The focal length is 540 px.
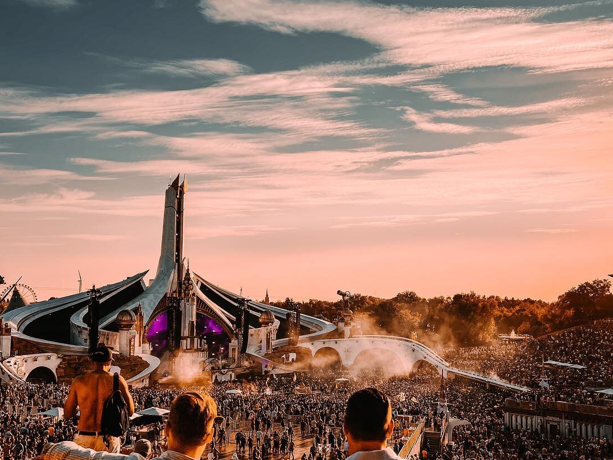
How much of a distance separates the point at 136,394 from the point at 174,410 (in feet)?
86.3

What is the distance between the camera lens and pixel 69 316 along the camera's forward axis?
5144cm

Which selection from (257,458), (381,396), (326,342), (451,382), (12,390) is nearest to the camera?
(381,396)

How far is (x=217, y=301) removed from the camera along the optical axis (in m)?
64.7

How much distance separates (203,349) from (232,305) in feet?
54.6

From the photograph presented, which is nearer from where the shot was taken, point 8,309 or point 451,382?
point 451,382

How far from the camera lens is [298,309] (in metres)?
58.4

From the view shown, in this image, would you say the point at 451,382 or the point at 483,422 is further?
the point at 451,382

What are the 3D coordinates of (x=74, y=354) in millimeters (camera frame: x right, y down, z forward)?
(-17214, 9235, 39707)

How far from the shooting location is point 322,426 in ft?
77.7

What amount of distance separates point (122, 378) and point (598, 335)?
52.3 meters

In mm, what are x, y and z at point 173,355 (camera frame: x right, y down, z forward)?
(-10772, 10211, 43382)

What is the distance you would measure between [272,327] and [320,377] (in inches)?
298

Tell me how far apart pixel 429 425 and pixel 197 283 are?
1669 inches

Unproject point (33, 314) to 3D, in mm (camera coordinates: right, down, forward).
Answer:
(-25235, 7884, 49556)

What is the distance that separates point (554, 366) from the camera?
4278 cm

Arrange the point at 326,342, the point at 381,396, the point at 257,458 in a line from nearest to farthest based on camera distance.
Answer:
the point at 381,396 < the point at 257,458 < the point at 326,342

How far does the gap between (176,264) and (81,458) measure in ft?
198

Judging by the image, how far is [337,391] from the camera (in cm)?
3969

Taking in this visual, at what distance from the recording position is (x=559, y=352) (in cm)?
4607

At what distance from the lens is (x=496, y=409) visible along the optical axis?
108 ft

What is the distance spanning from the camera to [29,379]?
124ft
